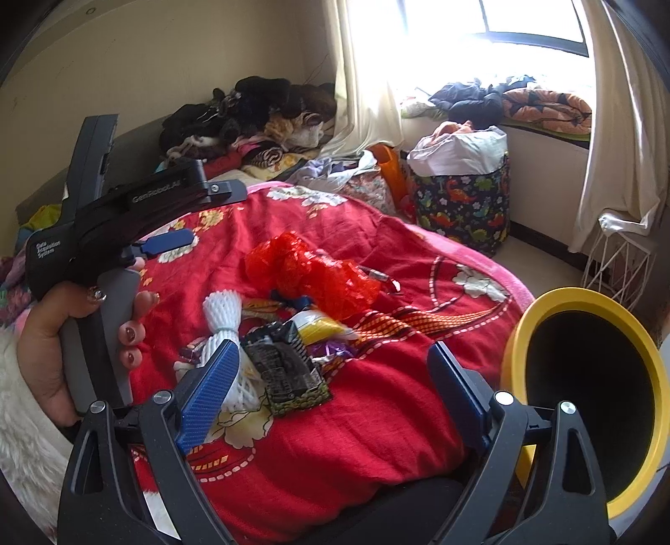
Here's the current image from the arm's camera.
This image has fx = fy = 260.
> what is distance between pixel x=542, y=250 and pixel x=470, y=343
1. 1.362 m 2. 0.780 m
1.
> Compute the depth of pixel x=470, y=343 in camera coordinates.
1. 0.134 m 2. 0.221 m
2.
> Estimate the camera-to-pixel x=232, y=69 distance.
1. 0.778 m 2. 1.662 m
2.
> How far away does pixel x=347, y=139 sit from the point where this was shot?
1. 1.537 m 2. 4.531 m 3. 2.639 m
1.
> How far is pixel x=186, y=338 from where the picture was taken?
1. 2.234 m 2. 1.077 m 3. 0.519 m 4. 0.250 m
4.
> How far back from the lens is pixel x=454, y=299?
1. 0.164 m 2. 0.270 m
2.
